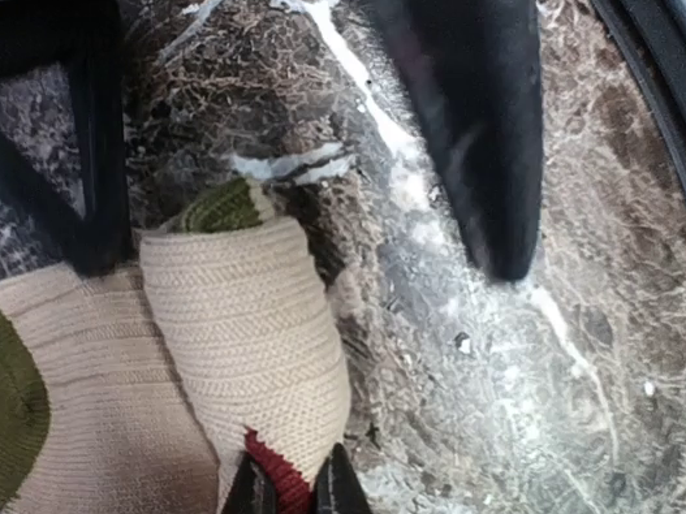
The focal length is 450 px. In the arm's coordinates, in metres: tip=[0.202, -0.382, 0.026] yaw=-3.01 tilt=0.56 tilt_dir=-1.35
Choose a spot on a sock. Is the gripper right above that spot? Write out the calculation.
Sock: at (232, 283)
Spot straight below the gripper: (296, 464)
Gap right in the picture ≈ -0.011 m
Gap up in the picture ≈ 0.042 m
Picture right, in the arm's axes = (cos(yaw), sin(yaw)) = (cos(-3.01), sin(-3.01)) = (-0.991, -0.131)
Picture up, in the arm's axes = (-sin(yaw), cos(yaw)) = (0.131, -0.991)
Move = gap right · picture right + gap up · picture up = -0.011 · (-0.991, -0.131) + 0.042 · (0.131, -0.991) = (0.016, -0.040) m
New position = tip + move = (0.202, -0.382) + (0.016, -0.040) = (0.218, -0.422) m
Distance to move = √(0.016² + (-0.040)²) = 0.043 m
Lined up (within 0.02 m)? 0.043 ≥ 0.02, so no
